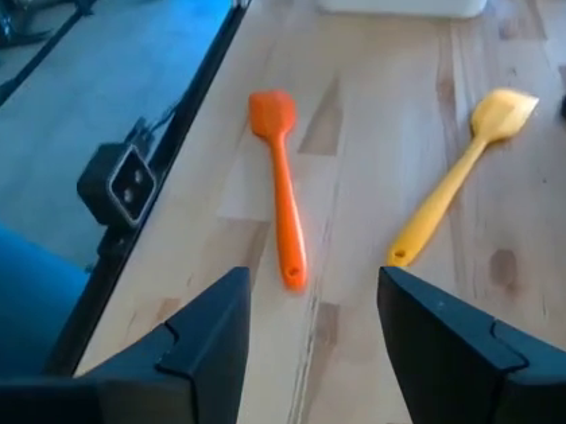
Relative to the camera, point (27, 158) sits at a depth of 166 centimeters.
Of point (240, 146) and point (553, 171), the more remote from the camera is point (240, 146).
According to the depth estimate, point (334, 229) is 30 centimeters from the camera.
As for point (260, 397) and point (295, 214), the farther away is point (295, 214).
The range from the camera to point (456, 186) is 31 centimeters.
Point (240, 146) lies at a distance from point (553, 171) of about 24 centimeters.
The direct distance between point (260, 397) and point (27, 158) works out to 175 centimeters.
